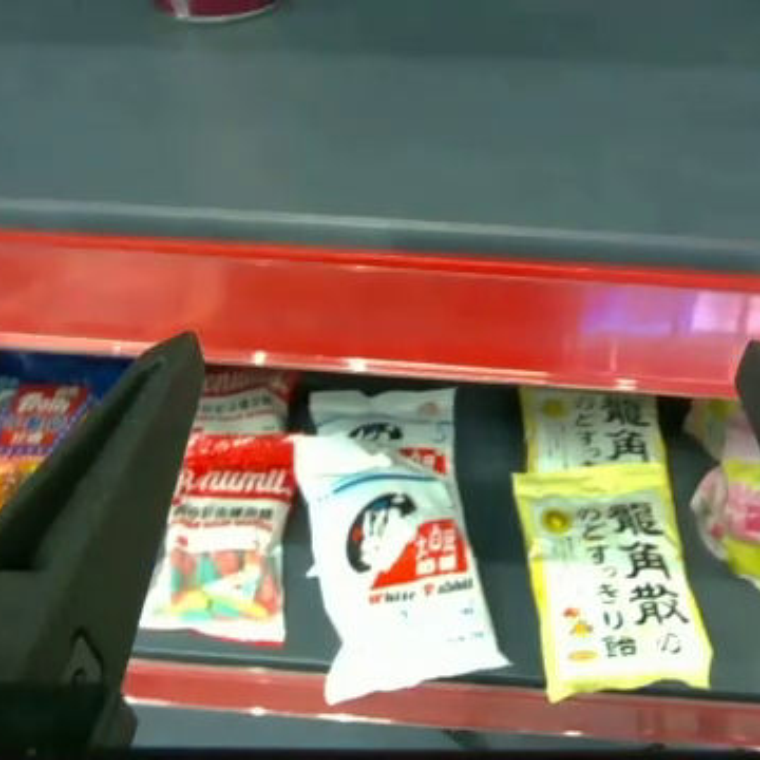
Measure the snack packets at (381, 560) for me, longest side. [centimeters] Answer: 18.4
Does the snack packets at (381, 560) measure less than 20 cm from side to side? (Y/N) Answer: Y
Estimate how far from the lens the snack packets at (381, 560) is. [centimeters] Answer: 54.5
